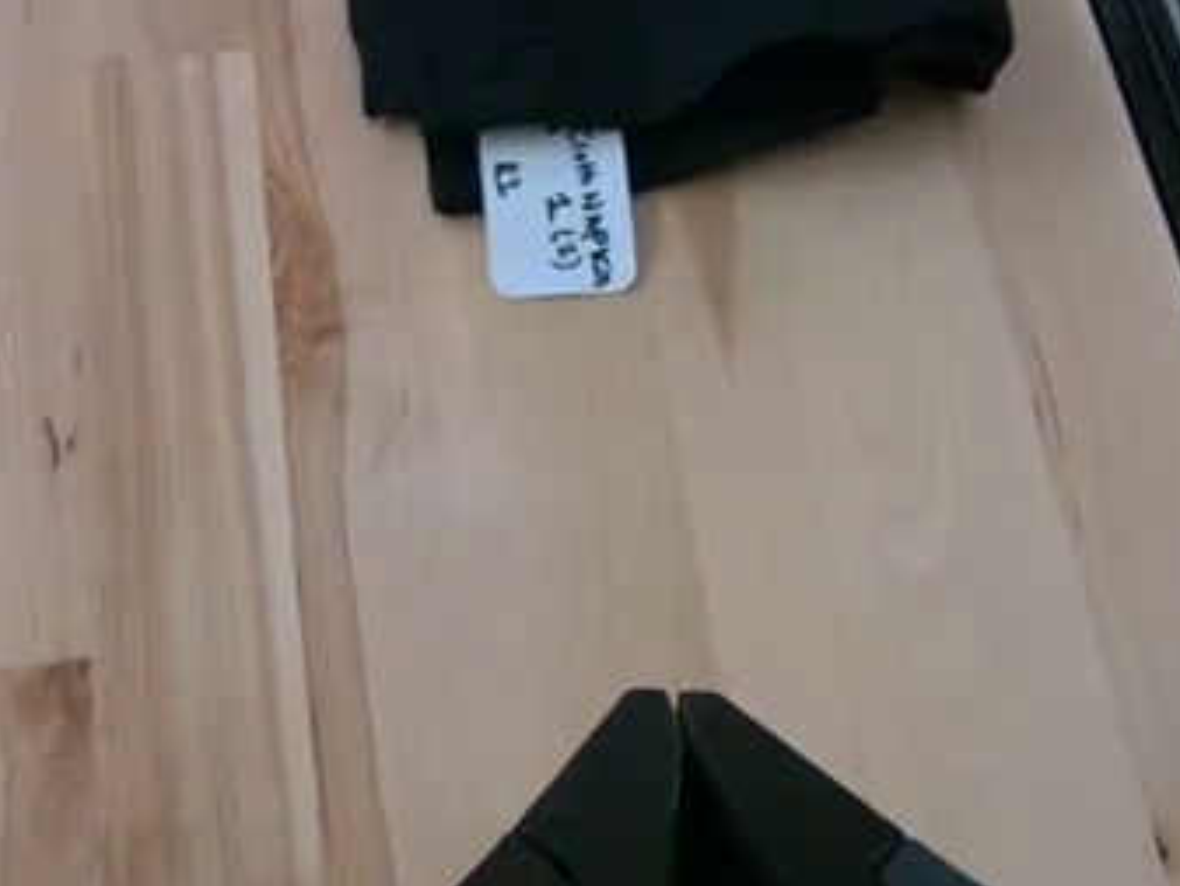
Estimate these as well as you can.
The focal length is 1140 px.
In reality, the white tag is 4 cm wide.
